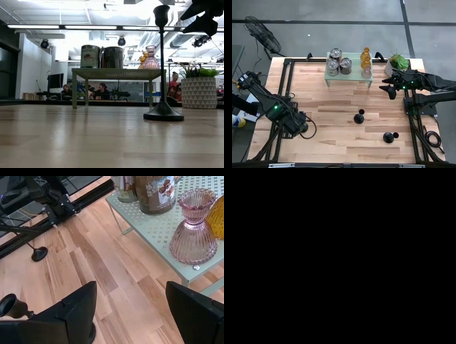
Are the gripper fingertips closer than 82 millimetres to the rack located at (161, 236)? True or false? False
